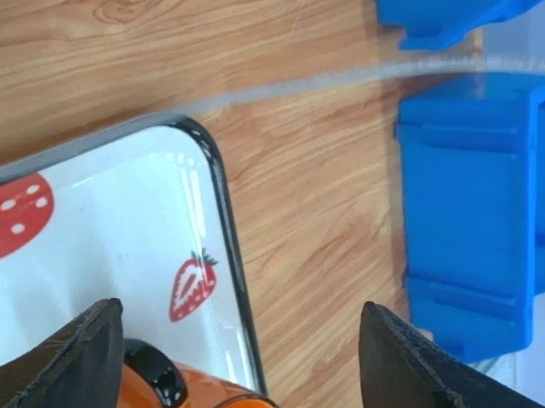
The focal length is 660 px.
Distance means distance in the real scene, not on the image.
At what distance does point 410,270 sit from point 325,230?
136 mm

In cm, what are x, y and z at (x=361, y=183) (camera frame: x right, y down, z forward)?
(6.8, -1.5, 51.9)

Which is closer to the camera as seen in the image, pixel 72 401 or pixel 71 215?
pixel 72 401

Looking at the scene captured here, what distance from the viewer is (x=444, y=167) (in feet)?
1.73

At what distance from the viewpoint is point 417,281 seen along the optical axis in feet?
1.90

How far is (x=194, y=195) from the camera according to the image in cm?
37.4

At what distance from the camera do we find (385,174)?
54.4 cm

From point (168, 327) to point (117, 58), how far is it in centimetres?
15.2

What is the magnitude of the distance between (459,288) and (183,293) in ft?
0.88

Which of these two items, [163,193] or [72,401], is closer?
[72,401]

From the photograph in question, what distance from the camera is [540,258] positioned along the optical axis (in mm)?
644

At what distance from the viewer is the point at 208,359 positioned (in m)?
0.41

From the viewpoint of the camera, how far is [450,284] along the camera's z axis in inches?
22.01

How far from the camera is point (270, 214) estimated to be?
0.44 m

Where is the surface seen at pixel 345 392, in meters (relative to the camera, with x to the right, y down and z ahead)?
(0.060, 0.156, 0.541)

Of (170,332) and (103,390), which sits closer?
(103,390)

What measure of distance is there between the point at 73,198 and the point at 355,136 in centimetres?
24.7
